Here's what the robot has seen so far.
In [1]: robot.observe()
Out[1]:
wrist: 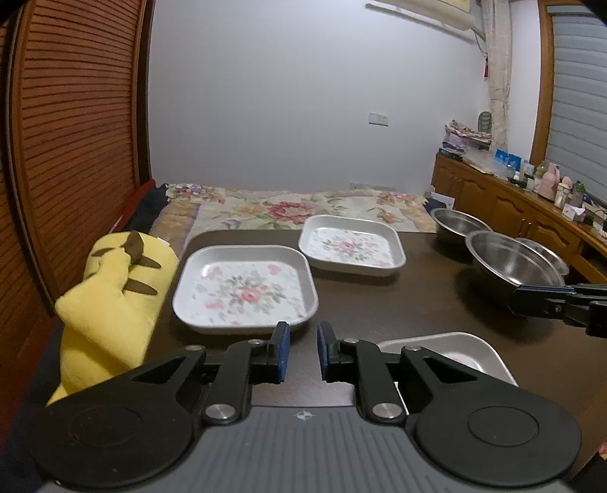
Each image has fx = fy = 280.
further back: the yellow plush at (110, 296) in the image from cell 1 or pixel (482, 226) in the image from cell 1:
pixel (482, 226) in the image from cell 1
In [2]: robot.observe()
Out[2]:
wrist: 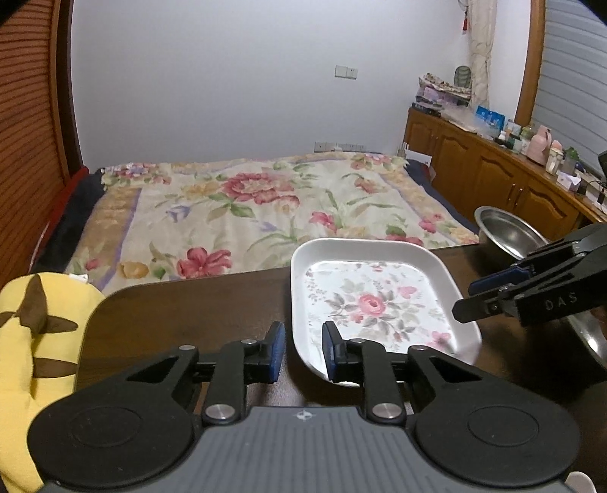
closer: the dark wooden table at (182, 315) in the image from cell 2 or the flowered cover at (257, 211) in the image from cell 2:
the dark wooden table
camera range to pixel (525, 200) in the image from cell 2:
1.09 m
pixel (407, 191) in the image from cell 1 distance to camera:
2.29 m
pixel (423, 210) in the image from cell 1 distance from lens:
1.38 m
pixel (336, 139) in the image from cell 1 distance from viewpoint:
2.01 m
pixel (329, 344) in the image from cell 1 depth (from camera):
0.11 m
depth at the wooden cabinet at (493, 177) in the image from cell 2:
1.28 m
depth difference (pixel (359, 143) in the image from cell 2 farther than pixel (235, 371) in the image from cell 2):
1.92 m
